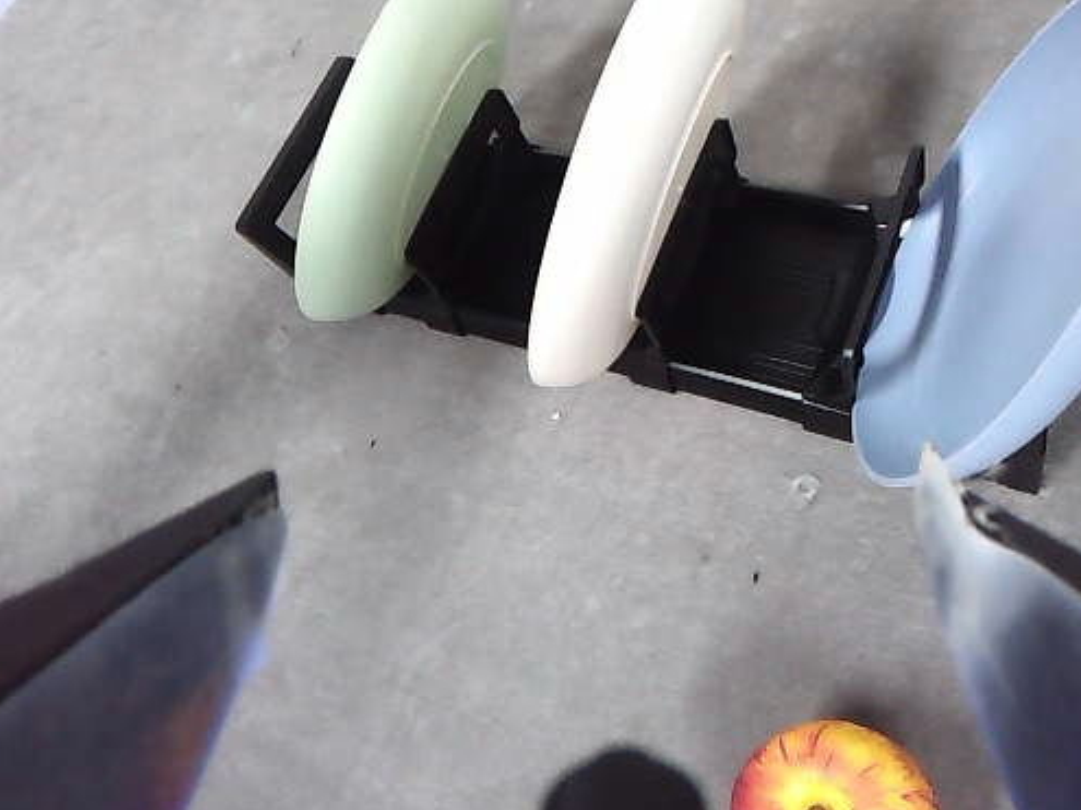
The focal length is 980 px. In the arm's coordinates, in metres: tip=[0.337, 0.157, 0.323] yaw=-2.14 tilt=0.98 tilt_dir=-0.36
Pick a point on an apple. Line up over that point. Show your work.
Apple: pixel (830, 780)
Spot straight below the gripper: (811, 770)
Gap right in the image ~ 0.007 m
Gap up in the image ~ -0.003 m
Image right, in the arm's axes = (cos(yaw), sin(yaw)) = (cos(-2.14), sin(-2.14)) = (-0.539, -0.842)
Image up, in the arm's axes = (-sin(yaw), cos(yaw)) = (0.842, -0.539)
Move = gap right * image right + gap up * image up = 0.007 * (-0.539, -0.842) + (-0.003) * (0.842, -0.539) = (-0.006, -0.004) m
Goal = tip + move = (0.337, 0.157) + (-0.006, -0.004) = (0.331, 0.153) m
Distance to move = sqrt((-0.006)**2 + (-0.004)**2) = 0.007 m
Already lined up (within 0.02 m)? 0.007 < 0.02, so yes
